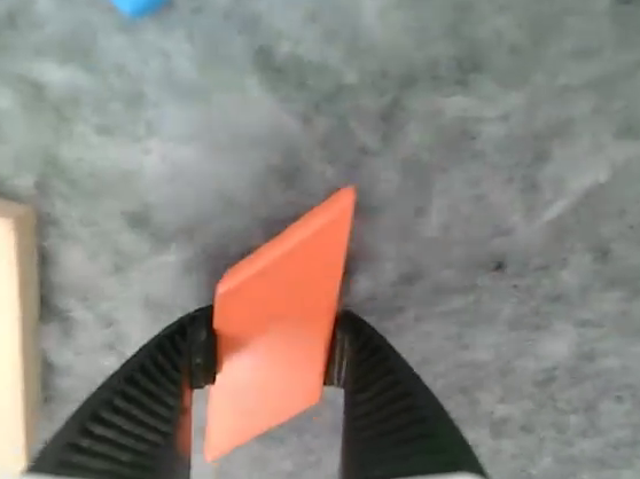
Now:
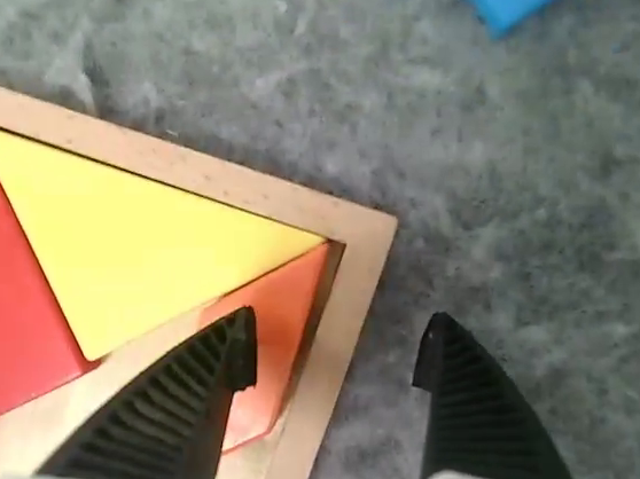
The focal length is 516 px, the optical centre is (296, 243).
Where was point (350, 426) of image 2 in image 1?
hidden
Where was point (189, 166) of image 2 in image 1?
out of view
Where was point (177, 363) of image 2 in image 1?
on the gripper
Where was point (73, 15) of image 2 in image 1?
out of view
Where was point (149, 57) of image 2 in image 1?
out of view
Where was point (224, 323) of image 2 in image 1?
on the gripper
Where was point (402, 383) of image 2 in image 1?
hidden
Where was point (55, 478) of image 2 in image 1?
on the gripper
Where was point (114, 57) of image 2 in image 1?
out of view
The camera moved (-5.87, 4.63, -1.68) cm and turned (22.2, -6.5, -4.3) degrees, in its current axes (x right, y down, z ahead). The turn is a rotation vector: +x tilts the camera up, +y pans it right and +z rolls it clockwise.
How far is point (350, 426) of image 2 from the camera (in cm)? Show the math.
Match in image 1: hidden, so can't triangulate
Depth by eye ≈ 13.2 cm
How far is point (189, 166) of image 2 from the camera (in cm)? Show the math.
Match in image 1: out of view, so can't triangulate
Depth by eye ≈ 12.7 cm
